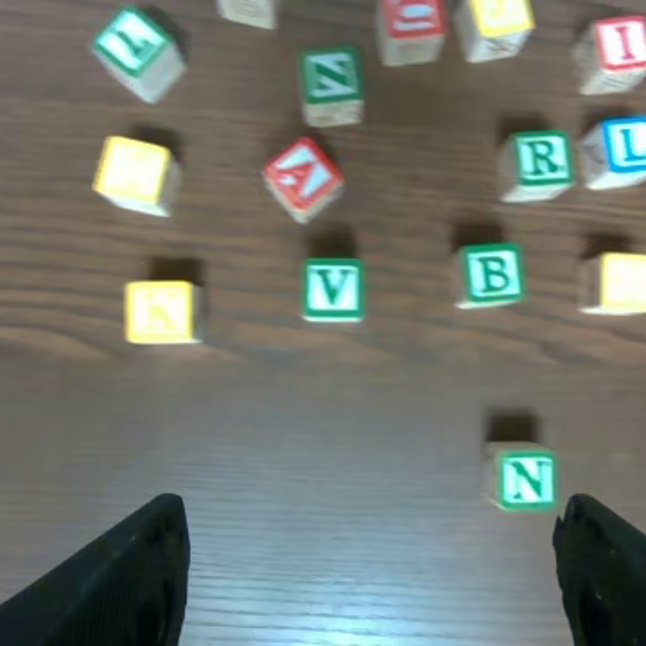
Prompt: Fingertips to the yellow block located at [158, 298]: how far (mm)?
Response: The straight-line distance between the gripper tips and the yellow block located at [158, 298] is 224 mm.

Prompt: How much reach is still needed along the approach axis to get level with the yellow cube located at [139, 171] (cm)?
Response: Along where the gripper points, the separation between its tips and the yellow cube located at [139, 171] is 22.4 cm.

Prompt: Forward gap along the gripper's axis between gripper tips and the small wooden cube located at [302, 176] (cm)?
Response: The forward offset of the small wooden cube located at [302, 176] from the gripper's fingertips along the tool axis is 23.0 cm.

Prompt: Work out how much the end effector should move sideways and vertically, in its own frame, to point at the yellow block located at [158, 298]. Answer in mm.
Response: In the gripper frame, pointing the fingers straight at the yellow block located at [158, 298] calls for a shift of 103 mm to the left and 44 mm down.

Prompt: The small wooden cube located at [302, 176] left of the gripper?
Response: Yes

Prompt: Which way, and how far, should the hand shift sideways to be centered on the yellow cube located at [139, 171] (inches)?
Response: The left/right displacement of the yellow cube located at [139, 171] relative to the tool tip is 4.5 in to the left.

